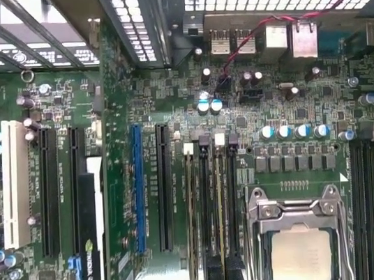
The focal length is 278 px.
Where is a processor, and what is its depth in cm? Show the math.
Position in the image: (304, 259)
Edge pixels: (271, 256), (330, 256)
Span in the image = 330 - 271 = 59 px
True span ≈ 4.3 cm
Depth = focal length * true span / span in the image = 278 * 4.3 / 59 = 20.3 cm
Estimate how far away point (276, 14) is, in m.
0.172
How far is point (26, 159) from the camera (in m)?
0.192
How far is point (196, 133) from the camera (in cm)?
20.1
